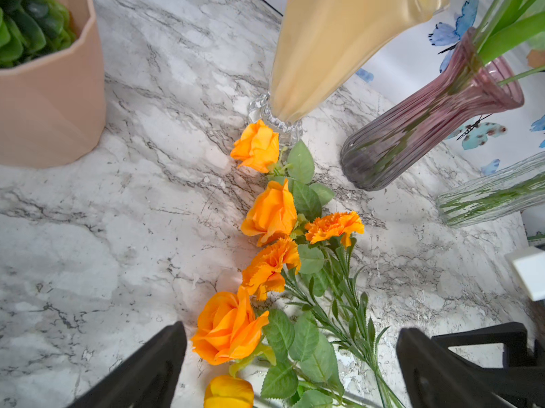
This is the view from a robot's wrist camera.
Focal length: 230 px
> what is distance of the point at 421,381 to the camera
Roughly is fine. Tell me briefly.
Its depth is about 0.08 m.
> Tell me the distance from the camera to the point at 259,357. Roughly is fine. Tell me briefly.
Estimated at 0.23 m.
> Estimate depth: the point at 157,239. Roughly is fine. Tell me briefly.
That's 0.25 m.
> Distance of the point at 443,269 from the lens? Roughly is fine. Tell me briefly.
0.41 m.
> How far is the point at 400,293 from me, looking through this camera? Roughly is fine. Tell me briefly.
0.35 m from the camera.
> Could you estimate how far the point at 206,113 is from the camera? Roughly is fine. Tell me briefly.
The depth is 0.32 m.
